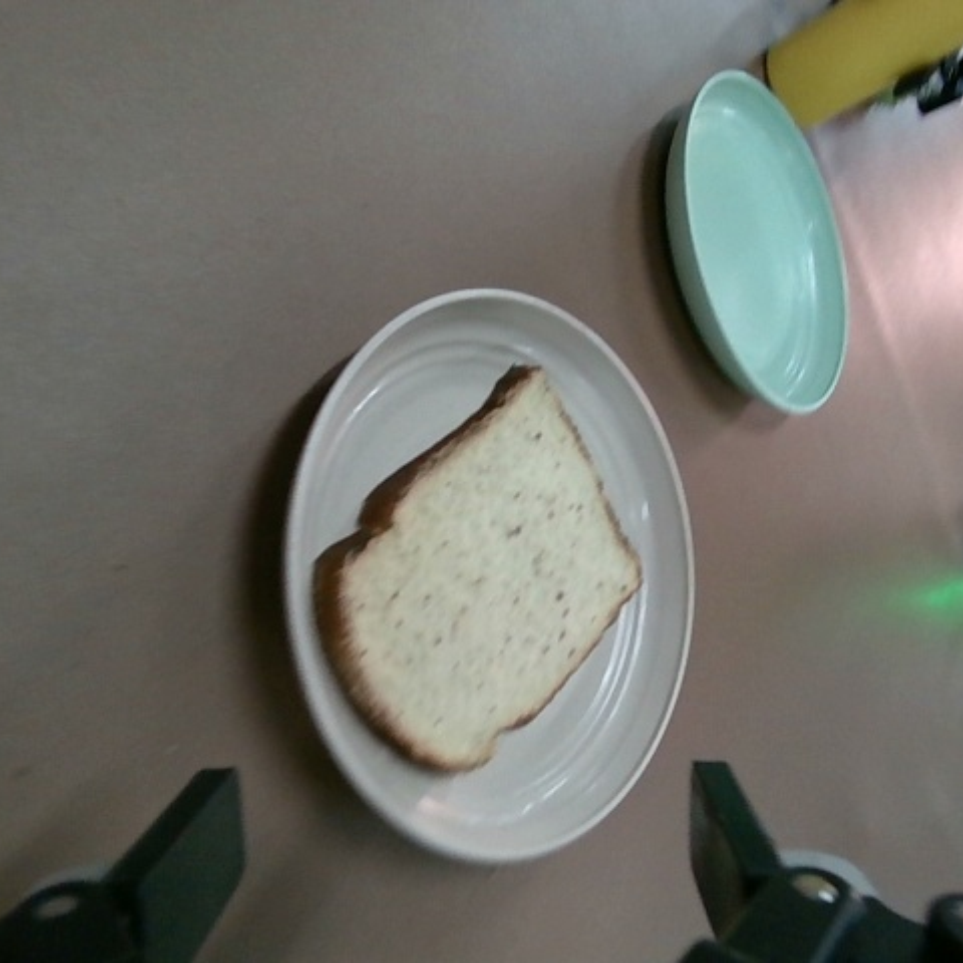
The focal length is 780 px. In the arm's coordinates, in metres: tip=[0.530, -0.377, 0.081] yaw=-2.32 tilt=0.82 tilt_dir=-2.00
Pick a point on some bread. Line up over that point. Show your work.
Bread: at (484, 572)
Going straight down, the gripper lands at: (268, 736)
Offset right in the picture ≈ 0.076 m
Offset up in the picture ≈ 0.049 m
Picture right, in the arm's axes = (cos(yaw), sin(yaw)) = (cos(-2.32), sin(-2.32)) = (-0.681, -0.732)
Picture up, in the arm's axes = (-sin(yaw), cos(yaw)) = (0.732, -0.681)
Move = offset right × picture right + offset up × picture up = 0.076 × (-0.681, -0.732) + 0.049 × (0.732, -0.681) = (-0.016, -0.089) m
New position = tip + move = (0.530, -0.377) + (-0.016, -0.089) = (0.514, -0.466) m
Length of the move = √((-0.016)² + (-0.089)²) = 0.090 m
Lined up to begin with (within 0.02 m)? 0.090 ≥ 0.02, so no
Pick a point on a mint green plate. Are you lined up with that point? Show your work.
Mint green plate: at (757, 249)
Going straight down, the gripper lands at: (268, 736)
Offset right in the picture ≈ 0.321 m
Offset up in the picture ≈ 0.254 m
Picture right, in the arm's axes = (cos(yaw), sin(yaw)) = (cos(-2.32), sin(-2.32)) = (-0.681, -0.732)
Picture up, in the arm's axes = (-sin(yaw), cos(yaw)) = (0.732, -0.681)
Move = offset right × picture right + offset up × picture up = 0.321 × (-0.681, -0.732) + 0.254 × (0.732, -0.681) = (-0.033, -0.408) m
New position = tip + move = (0.530, -0.377) + (-0.033, -0.408) = (0.497, -0.785) m
Length of the move = √((-0.033)² + (-0.408)²) = 0.409 m
Lined up (within 0.02 m)? 0.409 ≥ 0.02, so no
